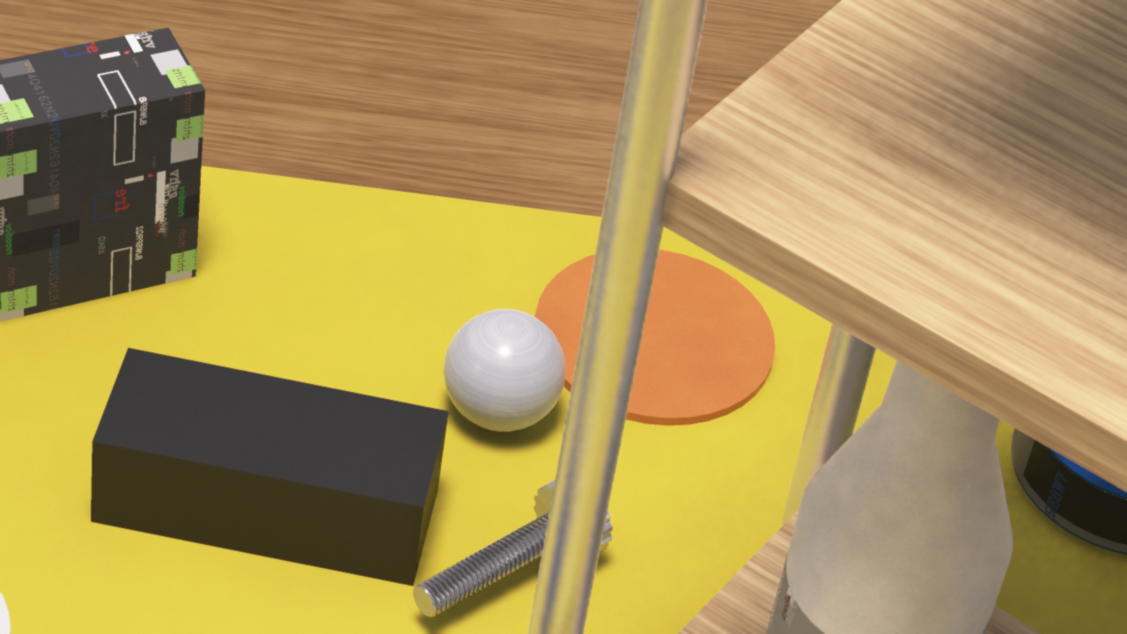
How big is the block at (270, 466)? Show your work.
Physical size ≈ 11.3 cm
Opposite edges: (96, 432), (435, 499)
Size in pixels = √((435 - 96)² + (499 - 432)²) = 346 px
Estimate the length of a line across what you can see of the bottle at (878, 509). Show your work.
Physical size ≈ 5.9 cm
Opposite edges: (805, 489), (1011, 545)
Size in pixels = √((1011 - 805)² + (545 - 489)²) = 213 px
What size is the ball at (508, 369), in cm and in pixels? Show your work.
Physical size ≈ 4.2 cm
Opposite edges: (444, 382), (564, 358)
Size in pixels = √((564 - 444)² + (382 - 358)²) = 122 px
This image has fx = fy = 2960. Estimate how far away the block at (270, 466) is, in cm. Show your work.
Depth = focal length · physical size / size in pixels = 2960 · 11.3 / 346 = 96.7 cm
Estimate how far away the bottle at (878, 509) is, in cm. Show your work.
Depth = focal length · physical size / size in pixels = 2960 · 5.9 / 213 = 82.0 cm
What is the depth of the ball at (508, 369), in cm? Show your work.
Depth = focal length · physical size / size in pixels = 2960 · 4.2 / 122 = 101.9 cm
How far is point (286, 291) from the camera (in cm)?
108.1
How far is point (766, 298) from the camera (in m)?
1.110
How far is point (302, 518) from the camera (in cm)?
97.2
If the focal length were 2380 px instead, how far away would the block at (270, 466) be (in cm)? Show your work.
Depth = focal length · physical size / size in pixels = 2380 · 11.3 / 346 = 77.7 cm
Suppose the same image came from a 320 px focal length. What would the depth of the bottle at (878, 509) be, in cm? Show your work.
Depth = focal length · physical size / size in pixels = 320 · 5.9 / 213 = 8.9 cm
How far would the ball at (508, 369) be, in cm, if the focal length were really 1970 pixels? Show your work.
Depth = focal length · physical size / size in pixels = 1970 · 4.2 / 122 = 67.8 cm
